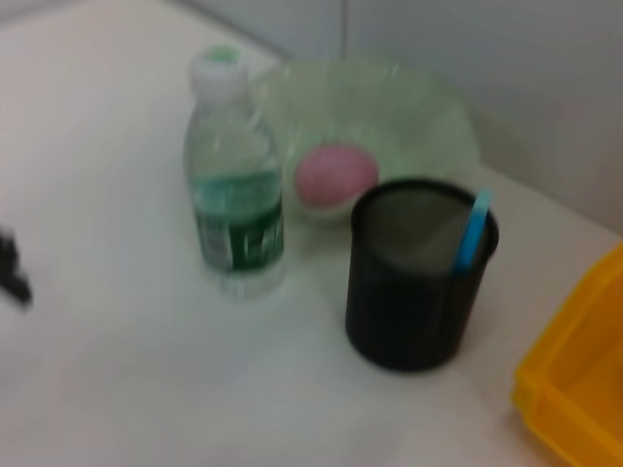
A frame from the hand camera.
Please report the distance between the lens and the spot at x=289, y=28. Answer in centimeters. Around 64.2 centimeters.
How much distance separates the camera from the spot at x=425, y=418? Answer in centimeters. The camera is 35.8 centimeters from the spot at x=425, y=418.
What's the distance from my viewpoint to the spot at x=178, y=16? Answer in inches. About 29.8 inches from the camera.
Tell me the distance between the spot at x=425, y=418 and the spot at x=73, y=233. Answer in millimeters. They're about 302 millimeters apart.
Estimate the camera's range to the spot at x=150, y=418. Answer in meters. I'd say 0.358 meters.
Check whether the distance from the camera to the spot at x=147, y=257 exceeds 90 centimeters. No
